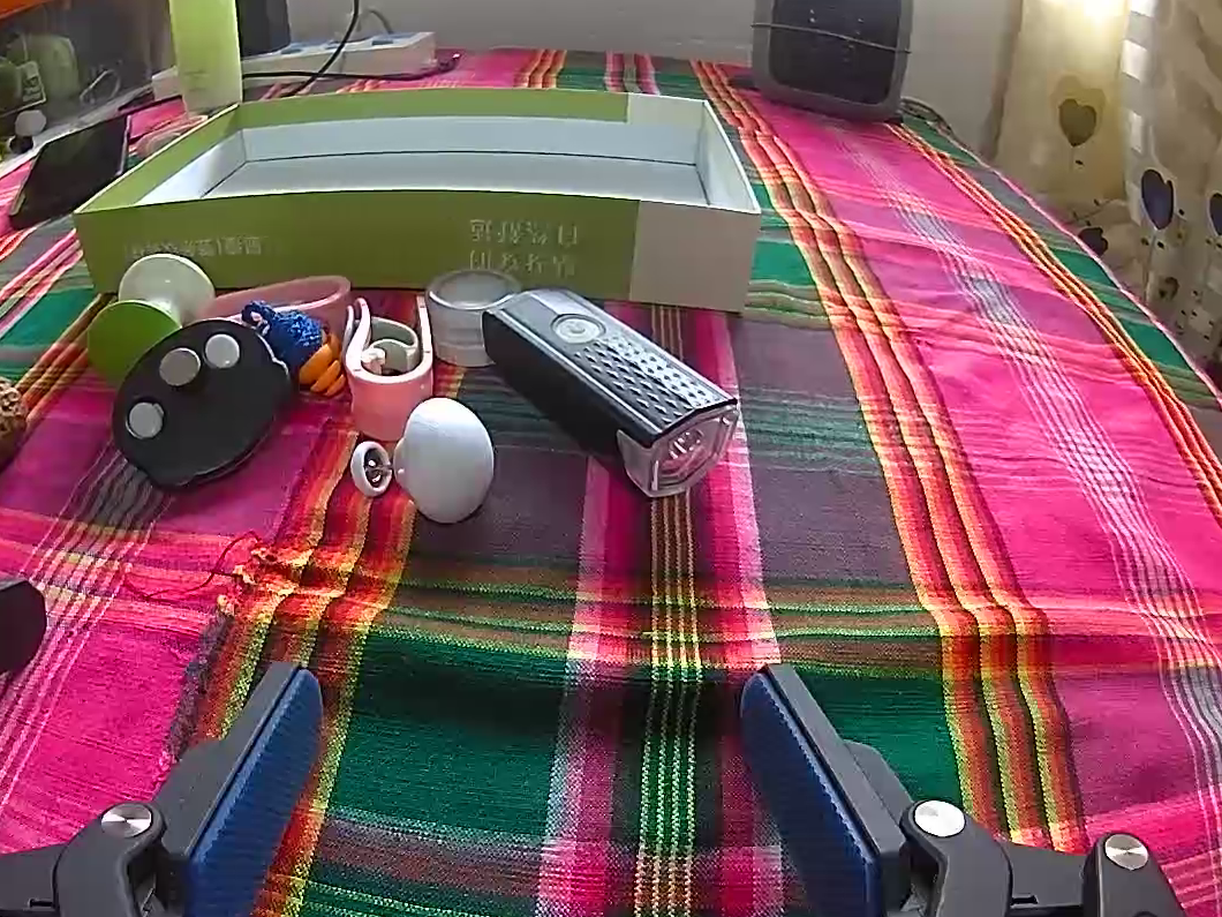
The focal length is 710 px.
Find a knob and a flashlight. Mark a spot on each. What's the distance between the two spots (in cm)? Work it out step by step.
Knob: at (445, 460), depth ≈ 14.0 cm
Flashlight: at (612, 385), depth ≈ 15.3 cm
Offset in the image plane ≈ 3.9 cm
Depth offset = 15.3 − 14.0 = 1.3 cm
Distance = √(offset in the image plane² + depth offset²) = √(3.9² + 1.3²) = 4.1 cm
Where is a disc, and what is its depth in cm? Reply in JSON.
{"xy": [203, 403], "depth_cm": 16.1}
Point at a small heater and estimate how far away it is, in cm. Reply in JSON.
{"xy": [831, 28], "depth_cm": 39.3}
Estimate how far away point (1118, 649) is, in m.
0.12
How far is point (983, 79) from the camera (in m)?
0.56
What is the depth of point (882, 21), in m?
0.38
